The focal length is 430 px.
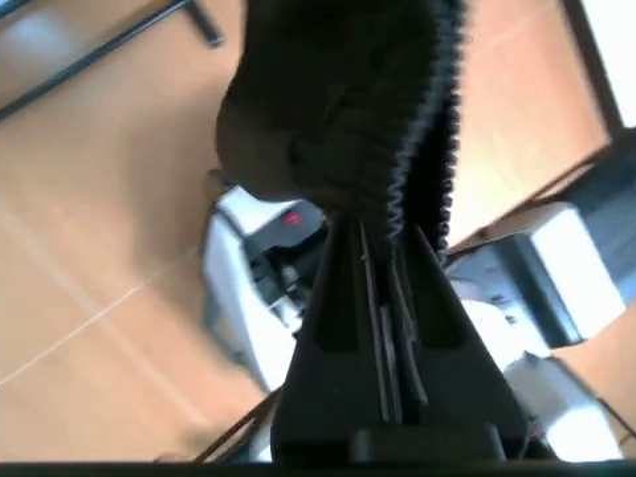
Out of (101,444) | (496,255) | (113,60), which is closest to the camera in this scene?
(496,255)

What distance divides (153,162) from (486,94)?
0.990 metres

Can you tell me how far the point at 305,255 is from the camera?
1.044 m

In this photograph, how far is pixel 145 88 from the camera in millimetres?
1078

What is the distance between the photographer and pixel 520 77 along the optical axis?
4.355 ft

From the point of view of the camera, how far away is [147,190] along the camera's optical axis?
1126 millimetres

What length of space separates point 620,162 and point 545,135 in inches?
43.84

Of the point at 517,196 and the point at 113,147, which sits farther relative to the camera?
the point at 517,196

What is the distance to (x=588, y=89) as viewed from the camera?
1401 mm

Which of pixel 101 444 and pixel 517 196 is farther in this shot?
pixel 517 196

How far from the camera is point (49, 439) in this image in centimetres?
117.1

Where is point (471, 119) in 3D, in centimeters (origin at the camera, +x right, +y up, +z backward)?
(47.4, 36.7, -131.9)

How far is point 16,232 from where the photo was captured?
1.070 m

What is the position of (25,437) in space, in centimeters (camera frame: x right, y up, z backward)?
(-75.8, -51.9, -115.5)

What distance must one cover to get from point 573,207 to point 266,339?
743 mm

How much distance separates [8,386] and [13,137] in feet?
2.036

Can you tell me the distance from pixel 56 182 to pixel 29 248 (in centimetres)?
17.5

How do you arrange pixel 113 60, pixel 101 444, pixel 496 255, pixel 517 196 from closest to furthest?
pixel 496 255, pixel 113 60, pixel 101 444, pixel 517 196

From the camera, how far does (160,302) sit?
1.185m

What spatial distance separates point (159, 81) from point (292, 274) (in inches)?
22.67

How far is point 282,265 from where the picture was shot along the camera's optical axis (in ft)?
3.402

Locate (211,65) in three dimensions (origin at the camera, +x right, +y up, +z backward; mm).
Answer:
(-267, 435, -1103)

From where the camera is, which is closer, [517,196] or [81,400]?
[81,400]
